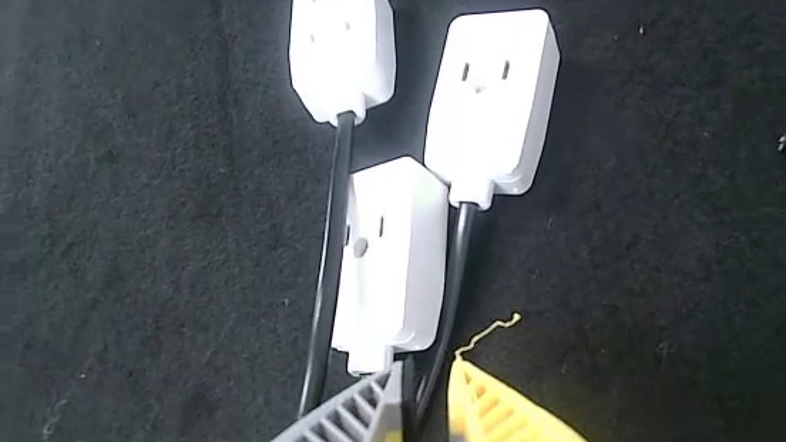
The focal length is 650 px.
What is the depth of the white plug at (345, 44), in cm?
20.0
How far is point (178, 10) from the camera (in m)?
0.255
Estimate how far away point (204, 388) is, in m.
0.192
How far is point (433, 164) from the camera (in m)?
0.174
